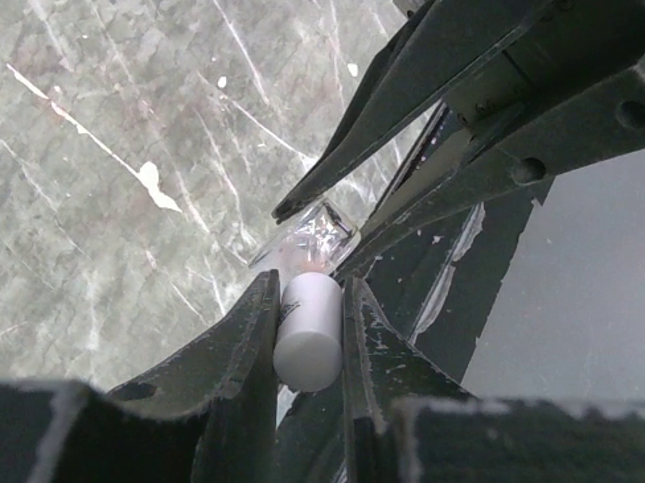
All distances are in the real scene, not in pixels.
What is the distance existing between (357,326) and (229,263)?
24.4 centimetres

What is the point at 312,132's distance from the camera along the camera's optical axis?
0.389 m

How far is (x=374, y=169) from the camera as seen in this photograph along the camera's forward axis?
411 millimetres

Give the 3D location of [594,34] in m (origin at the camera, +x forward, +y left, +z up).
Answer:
(0.132, -0.065, 0.049)

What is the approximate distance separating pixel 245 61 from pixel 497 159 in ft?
0.837

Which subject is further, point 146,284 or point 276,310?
point 146,284

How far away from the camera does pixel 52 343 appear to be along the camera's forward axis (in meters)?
0.286

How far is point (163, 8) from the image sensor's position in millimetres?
347

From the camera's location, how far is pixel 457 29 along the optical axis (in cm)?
14.2

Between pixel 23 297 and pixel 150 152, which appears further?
pixel 150 152

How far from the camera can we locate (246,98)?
1.202 feet

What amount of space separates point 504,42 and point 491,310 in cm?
33.1

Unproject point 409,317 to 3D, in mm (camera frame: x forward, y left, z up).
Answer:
(399, -61, -53)

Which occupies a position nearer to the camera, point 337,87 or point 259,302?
point 259,302

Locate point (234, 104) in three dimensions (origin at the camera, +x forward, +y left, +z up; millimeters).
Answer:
(361, 55, 87)

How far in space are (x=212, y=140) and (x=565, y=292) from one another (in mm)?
331

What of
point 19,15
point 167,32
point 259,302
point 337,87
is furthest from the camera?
point 337,87

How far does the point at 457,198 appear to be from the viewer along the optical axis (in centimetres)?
16.7

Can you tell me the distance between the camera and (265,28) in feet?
1.257

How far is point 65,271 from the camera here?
0.965 ft

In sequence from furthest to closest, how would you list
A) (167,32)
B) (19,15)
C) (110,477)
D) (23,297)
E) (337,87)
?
1. (337,87)
2. (167,32)
3. (19,15)
4. (23,297)
5. (110,477)

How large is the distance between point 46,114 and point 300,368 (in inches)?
9.79

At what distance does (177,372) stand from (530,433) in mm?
62
